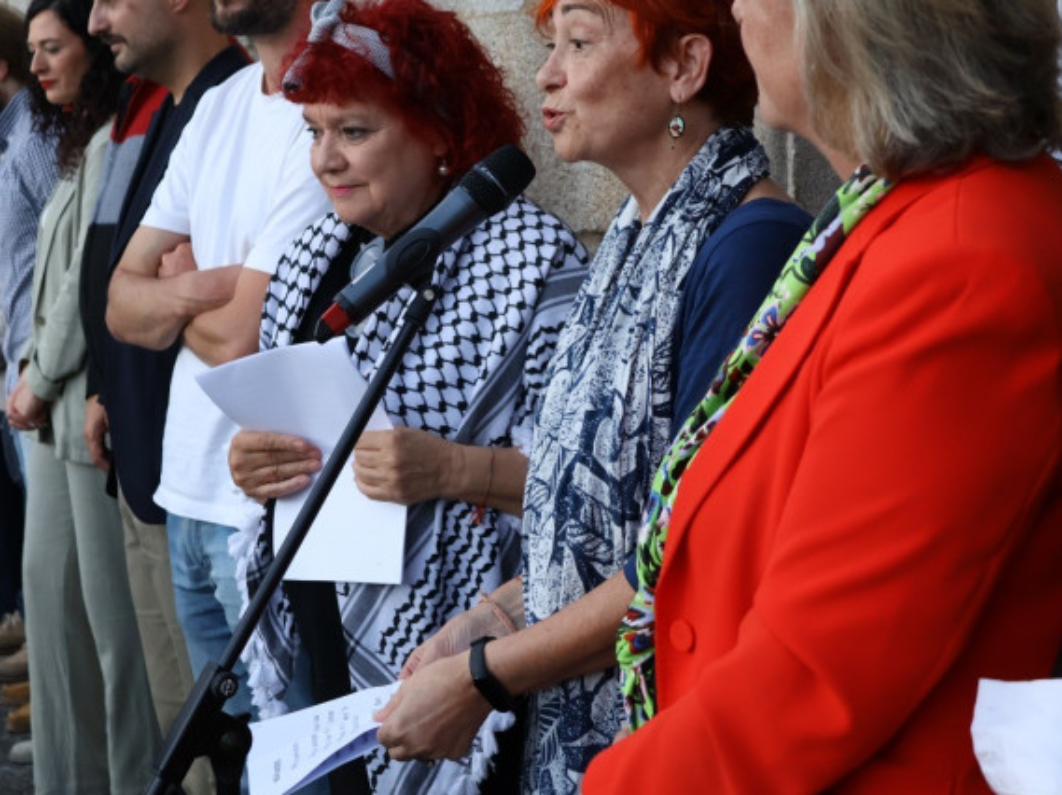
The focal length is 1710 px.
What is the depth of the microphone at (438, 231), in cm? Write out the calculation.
Opposite edges: (317, 339), (525, 153)
Physical size across the line of sight ≈ 36.5 cm
Size in pixels = √((525 − 317)² + (339 − 153)²) = 279 px
Distance = focal length × physical size / size in pixels = 1710 × 36.5 / 279 = 223.7 cm
